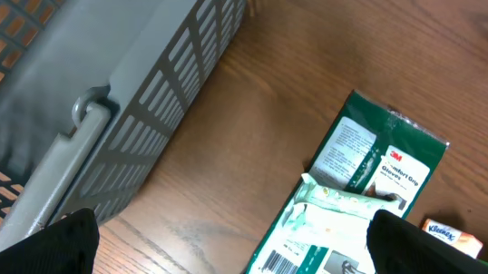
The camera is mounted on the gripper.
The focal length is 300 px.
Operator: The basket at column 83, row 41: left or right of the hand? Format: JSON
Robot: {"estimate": "left"}
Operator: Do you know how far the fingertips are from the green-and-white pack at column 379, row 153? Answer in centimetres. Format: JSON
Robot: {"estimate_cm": 34.6}
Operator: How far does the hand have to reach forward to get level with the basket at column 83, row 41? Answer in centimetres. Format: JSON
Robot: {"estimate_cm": 34.8}
